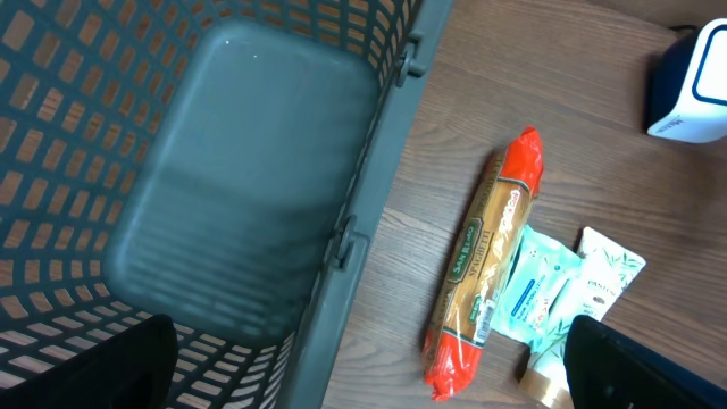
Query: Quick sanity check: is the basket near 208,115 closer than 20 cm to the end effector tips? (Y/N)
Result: N.
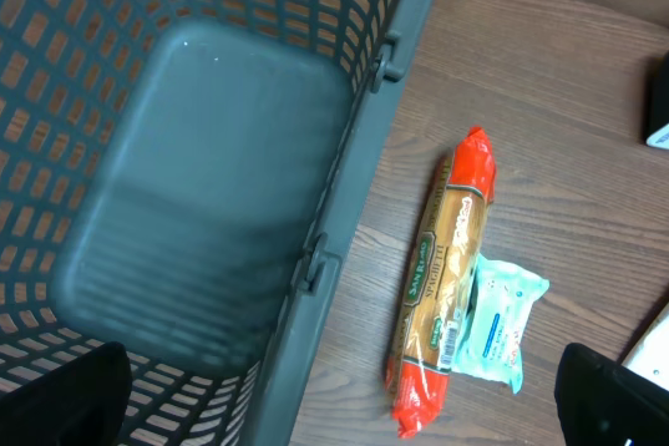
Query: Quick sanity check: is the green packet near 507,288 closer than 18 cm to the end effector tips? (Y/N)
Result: N.
